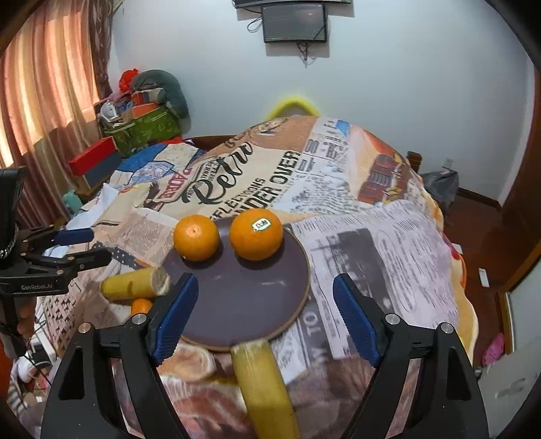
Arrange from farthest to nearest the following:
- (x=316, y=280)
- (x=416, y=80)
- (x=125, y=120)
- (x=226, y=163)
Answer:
1. (x=125, y=120)
2. (x=416, y=80)
3. (x=226, y=163)
4. (x=316, y=280)

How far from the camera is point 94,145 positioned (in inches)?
32.10

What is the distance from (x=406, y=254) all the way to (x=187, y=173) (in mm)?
468

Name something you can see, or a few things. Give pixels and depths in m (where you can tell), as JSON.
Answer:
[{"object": "curtain", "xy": [44, 84]}, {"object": "plate", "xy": [243, 294], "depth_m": 0.237}]

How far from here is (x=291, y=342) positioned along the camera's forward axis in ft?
0.62

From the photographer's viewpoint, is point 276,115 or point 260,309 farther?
point 276,115

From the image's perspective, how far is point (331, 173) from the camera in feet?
1.51

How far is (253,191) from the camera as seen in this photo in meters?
0.42

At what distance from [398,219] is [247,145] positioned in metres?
0.41

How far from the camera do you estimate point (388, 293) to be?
22.3cm

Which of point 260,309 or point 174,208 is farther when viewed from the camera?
point 174,208

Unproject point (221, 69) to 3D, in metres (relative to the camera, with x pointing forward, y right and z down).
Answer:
(1.184, -0.311, -1.120)

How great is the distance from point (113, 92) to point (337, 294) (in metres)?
2.32

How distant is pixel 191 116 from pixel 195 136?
0.625 feet

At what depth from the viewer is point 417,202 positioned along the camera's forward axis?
0.38m

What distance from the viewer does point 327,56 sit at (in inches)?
37.87

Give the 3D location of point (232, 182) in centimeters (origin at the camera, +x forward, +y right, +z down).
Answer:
(45.9, -7.1, -9.2)

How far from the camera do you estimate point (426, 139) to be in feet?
3.57
